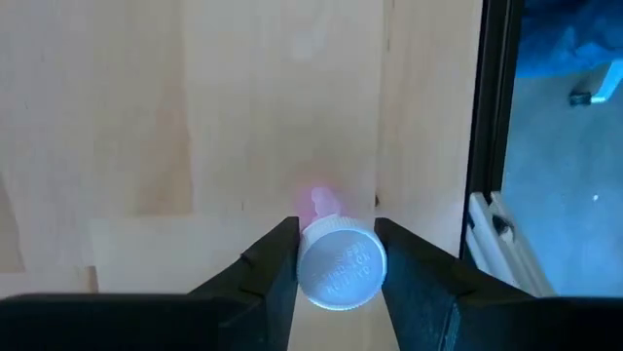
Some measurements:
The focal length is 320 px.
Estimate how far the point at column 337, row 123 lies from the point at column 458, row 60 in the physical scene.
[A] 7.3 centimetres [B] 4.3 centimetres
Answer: [A] 7.3 centimetres
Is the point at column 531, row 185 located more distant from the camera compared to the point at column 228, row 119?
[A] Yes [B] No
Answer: [A] Yes
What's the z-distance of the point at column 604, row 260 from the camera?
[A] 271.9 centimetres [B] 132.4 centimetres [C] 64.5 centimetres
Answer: [B] 132.4 centimetres
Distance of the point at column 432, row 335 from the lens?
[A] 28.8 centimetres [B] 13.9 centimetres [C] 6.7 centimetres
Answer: [C] 6.7 centimetres
